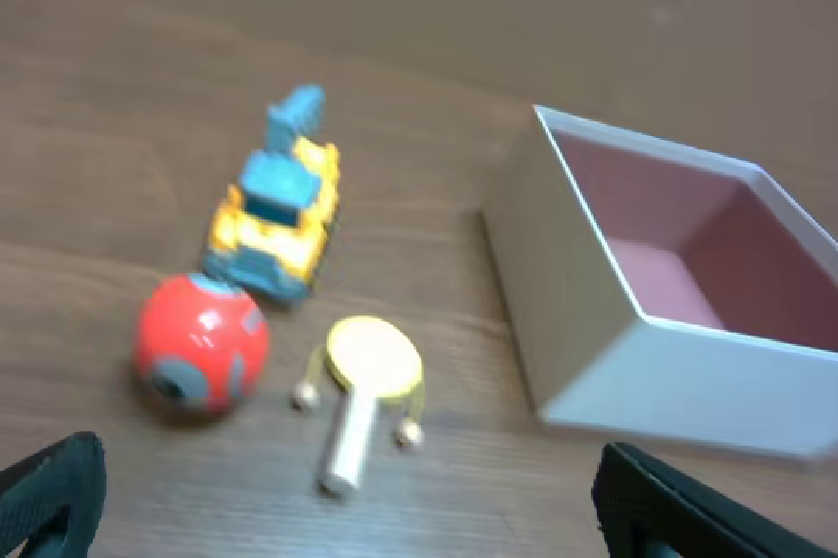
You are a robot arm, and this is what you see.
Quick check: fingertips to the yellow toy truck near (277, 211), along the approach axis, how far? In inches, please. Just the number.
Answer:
7.0
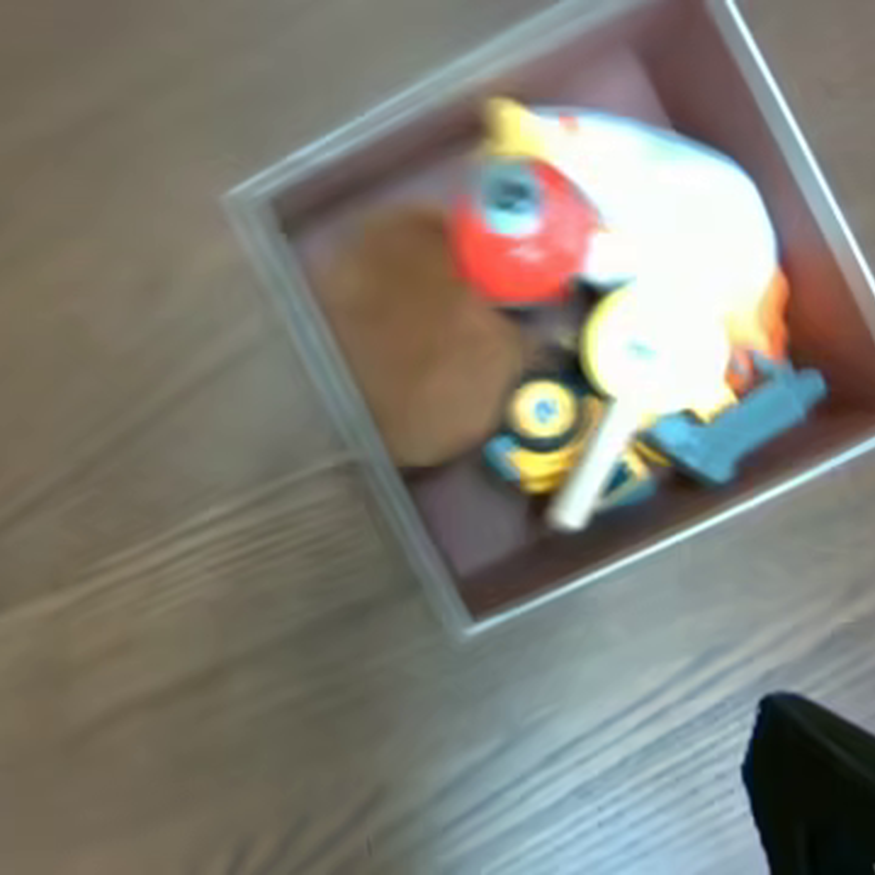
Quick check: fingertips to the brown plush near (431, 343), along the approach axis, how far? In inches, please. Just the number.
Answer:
8.6
